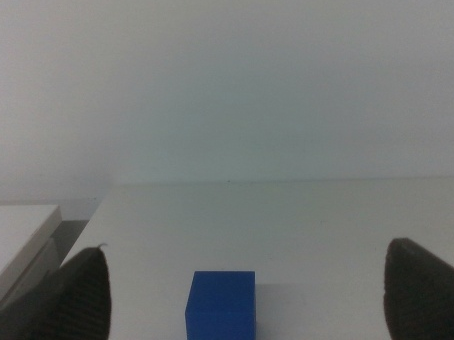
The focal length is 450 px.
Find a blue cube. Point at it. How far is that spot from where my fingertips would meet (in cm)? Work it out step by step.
Where the fingertips would meet: at (251, 271), depth ≈ 11.9 cm
Blue cube: at (222, 300), depth ≈ 34.8 cm
Ahead = object depth - fingertip depth = 34.8 - 11.9 = 22.9 cm
Right of the fingertips ≈ -1.5 cm
Down from the fingertips ≈ 7.8 cm
Total distance = √(ahead² + right² + down²) = √(22.9² + (-1.5)² + 7.8²) = 24.2 cm
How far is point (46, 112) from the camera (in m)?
0.633
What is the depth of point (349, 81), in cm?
60.1
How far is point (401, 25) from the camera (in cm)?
57.2
